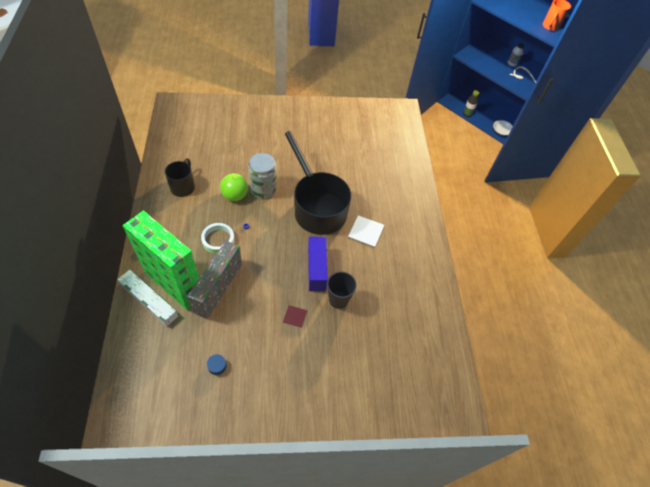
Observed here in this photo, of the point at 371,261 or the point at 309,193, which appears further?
the point at 309,193

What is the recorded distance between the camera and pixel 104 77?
5.458ft

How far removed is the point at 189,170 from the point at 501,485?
151.8 cm

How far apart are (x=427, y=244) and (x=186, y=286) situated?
717 millimetres

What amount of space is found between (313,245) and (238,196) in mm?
292

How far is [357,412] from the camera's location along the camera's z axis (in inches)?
47.27

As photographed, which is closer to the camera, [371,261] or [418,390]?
[418,390]

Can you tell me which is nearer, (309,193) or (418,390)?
(418,390)

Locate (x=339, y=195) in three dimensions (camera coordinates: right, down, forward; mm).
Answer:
(45, -152, 1542)

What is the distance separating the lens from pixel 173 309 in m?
1.28

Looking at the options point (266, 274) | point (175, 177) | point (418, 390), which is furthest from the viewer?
point (175, 177)

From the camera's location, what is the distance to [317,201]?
1545 millimetres

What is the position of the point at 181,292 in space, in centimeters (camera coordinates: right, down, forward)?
(-36.0, 12.4, 123.2)

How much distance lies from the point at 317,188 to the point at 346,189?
0.11m

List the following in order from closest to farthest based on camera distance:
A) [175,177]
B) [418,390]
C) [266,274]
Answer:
1. [418,390]
2. [266,274]
3. [175,177]

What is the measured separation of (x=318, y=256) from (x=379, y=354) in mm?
312

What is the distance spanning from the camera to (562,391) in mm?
1935

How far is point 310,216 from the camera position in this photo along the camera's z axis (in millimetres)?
1410

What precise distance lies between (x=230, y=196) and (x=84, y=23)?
69.5 centimetres

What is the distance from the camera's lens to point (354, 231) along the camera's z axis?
149.2cm

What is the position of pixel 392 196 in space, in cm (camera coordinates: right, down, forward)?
(21.6, -15.1, 158.3)

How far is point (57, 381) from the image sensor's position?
132.0 centimetres

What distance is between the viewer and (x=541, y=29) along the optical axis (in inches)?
87.49
